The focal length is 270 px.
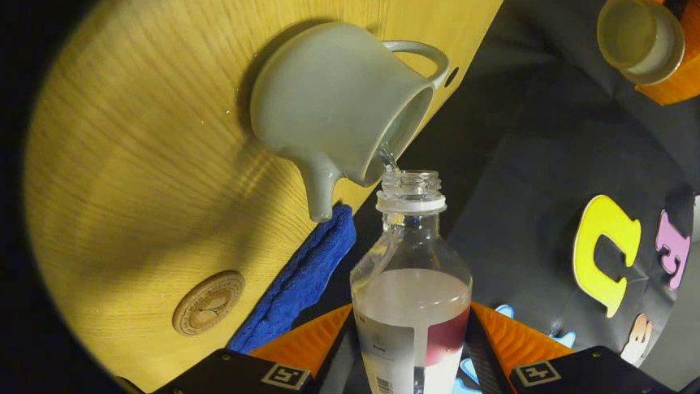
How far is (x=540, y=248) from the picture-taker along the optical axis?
408 mm

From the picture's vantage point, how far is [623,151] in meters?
0.439

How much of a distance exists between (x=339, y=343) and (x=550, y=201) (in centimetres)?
54.2

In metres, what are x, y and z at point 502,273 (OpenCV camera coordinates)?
(0.274, 0.166, 0.404)

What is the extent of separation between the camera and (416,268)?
0.331ft

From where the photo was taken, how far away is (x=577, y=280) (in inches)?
13.96

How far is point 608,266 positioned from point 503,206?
0.358 metres

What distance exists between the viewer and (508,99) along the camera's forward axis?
1.697 feet

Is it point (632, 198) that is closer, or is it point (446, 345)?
point (446, 345)

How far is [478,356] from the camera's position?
0.087 meters

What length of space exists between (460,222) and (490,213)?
6.4cm

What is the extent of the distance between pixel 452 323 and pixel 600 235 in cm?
59.6

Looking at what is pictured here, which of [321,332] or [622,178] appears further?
[622,178]

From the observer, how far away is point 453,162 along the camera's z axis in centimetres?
46.5

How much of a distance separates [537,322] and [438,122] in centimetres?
52.3

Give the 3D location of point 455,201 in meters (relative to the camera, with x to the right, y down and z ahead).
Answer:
(0.193, 0.011, 0.453)

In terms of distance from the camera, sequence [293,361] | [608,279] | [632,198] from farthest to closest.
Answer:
[632,198] > [608,279] > [293,361]

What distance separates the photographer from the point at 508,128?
1.598 feet

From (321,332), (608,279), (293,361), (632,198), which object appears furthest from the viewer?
(632,198)

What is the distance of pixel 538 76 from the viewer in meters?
0.515

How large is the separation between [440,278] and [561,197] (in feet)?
1.752

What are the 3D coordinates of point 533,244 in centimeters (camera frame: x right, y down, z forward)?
(35.5, 11.3, 41.1)
